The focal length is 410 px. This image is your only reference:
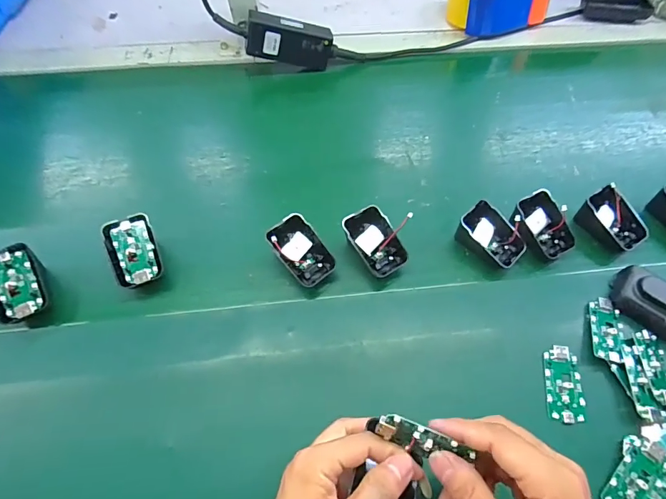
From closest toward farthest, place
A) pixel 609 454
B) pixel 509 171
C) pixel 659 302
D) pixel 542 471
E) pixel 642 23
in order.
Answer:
pixel 542 471 → pixel 609 454 → pixel 659 302 → pixel 509 171 → pixel 642 23

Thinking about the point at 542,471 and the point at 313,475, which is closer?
the point at 542,471

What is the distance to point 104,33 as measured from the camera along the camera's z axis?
0.691 metres

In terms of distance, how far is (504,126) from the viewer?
1.818ft

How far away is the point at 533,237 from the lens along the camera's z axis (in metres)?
0.412

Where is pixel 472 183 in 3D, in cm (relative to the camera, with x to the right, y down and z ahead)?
(17.1, -8.0, 48.7)

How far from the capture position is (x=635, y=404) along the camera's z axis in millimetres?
328

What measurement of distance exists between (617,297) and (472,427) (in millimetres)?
241

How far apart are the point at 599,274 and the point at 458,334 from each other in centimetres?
16.8

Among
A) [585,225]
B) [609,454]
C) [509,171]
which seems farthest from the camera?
[509,171]

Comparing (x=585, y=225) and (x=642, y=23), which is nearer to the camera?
(x=585, y=225)

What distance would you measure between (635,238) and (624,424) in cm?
20.0

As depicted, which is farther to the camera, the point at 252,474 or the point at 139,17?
the point at 139,17

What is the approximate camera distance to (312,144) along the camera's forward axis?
2.409 ft

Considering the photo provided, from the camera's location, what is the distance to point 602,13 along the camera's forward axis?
0.654 m

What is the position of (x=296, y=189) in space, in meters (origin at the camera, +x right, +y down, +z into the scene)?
(-0.065, -0.112, 0.771)

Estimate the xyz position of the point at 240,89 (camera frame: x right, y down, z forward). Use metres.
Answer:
(-0.149, -0.262, 0.684)

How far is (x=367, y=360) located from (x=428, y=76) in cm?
47.3

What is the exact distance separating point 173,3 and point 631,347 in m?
0.853

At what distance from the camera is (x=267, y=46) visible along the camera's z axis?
57.1 cm

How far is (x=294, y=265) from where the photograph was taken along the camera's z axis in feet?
1.368

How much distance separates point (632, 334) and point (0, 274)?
0.585m

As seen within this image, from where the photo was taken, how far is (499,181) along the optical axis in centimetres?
48.5
